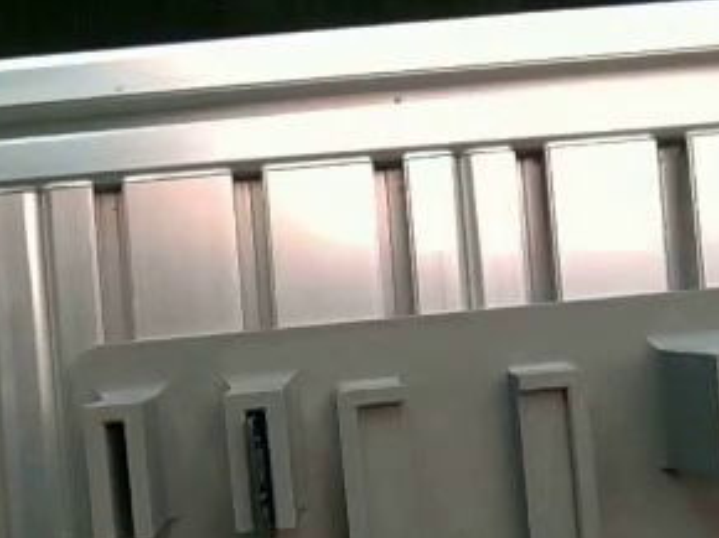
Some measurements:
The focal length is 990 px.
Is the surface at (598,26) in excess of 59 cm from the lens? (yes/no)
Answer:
no
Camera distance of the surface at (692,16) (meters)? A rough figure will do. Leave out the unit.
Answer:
0.28
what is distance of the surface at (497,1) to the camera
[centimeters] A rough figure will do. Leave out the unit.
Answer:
114
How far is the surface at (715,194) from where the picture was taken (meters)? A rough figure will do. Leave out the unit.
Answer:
0.28
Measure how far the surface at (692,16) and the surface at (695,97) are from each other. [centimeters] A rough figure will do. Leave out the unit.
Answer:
2
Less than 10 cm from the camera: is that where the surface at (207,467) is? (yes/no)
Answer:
no
